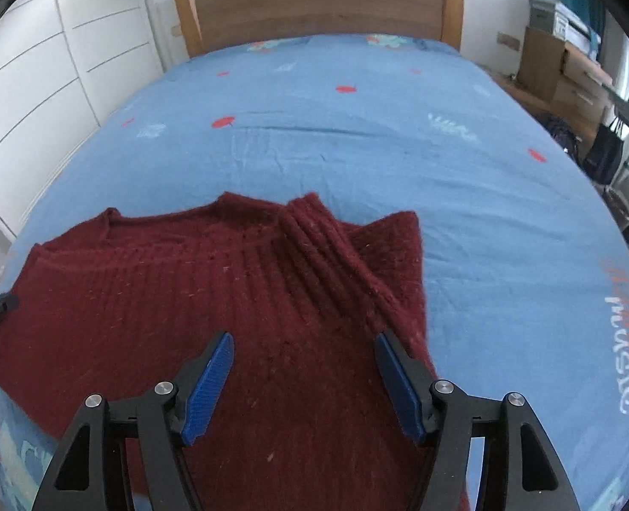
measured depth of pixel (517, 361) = 147 millimeters
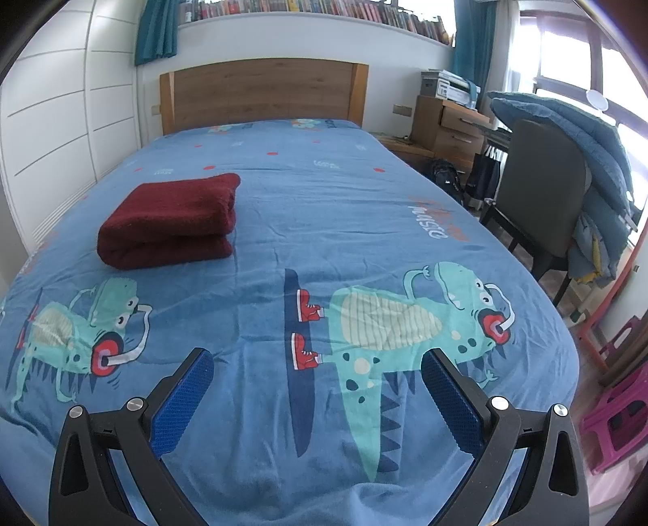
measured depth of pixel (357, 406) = 219 millimeters
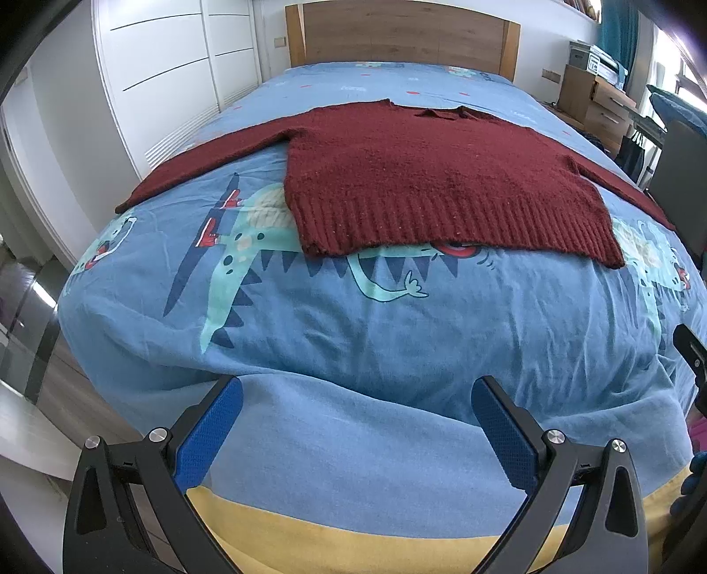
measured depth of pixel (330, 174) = 282 millimeters
